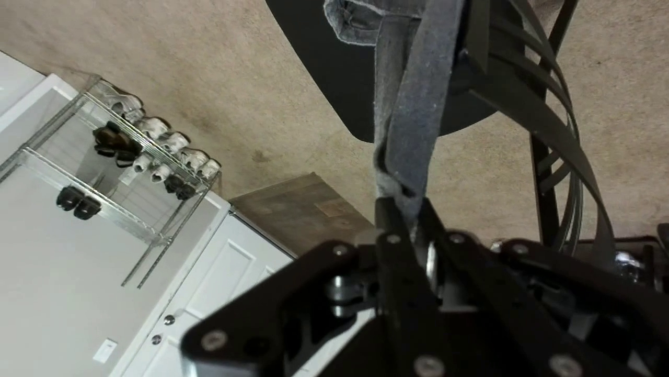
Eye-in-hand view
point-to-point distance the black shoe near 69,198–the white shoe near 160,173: 518 mm
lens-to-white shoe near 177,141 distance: 2411 mm
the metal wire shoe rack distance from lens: 2345 mm
